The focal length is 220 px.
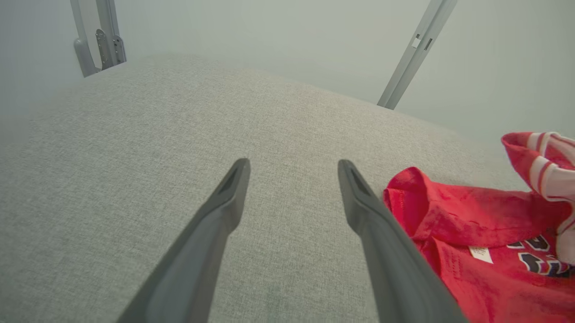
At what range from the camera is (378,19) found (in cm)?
63.9

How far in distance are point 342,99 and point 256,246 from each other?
13.62 inches

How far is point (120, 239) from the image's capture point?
161mm

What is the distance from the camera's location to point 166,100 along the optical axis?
0.969 feet

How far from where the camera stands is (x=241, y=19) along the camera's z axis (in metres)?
0.690

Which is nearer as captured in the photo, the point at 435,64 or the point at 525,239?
the point at 525,239

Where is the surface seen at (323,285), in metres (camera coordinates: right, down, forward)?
(0.028, 0.105, 0.171)

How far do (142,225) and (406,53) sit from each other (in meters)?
0.809

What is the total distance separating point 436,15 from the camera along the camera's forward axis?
61.6 centimetres

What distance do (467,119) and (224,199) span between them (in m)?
0.989

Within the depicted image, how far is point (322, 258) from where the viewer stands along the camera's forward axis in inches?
7.26

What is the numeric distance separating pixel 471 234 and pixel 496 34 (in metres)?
0.751

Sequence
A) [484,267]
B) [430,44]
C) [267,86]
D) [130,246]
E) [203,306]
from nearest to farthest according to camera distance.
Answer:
[203,306] < [130,246] < [484,267] < [267,86] < [430,44]

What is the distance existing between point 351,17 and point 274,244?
700 mm

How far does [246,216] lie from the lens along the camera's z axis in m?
0.194

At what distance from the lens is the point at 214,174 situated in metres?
0.218

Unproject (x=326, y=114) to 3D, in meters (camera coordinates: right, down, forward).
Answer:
(0.063, -0.065, 0.360)

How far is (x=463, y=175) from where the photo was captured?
316mm

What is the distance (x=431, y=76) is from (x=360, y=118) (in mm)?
529

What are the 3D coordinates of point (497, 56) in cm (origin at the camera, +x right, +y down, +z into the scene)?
(65.6, -30.6, 65.3)

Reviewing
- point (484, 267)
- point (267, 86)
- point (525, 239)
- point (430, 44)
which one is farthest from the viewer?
point (430, 44)

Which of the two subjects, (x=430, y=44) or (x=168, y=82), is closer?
(x=168, y=82)

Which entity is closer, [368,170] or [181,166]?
[181,166]
